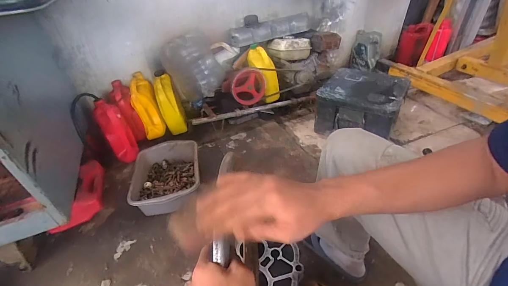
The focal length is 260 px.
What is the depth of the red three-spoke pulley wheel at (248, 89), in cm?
136.4
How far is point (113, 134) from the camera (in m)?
1.157
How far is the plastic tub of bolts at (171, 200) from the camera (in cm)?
108.8
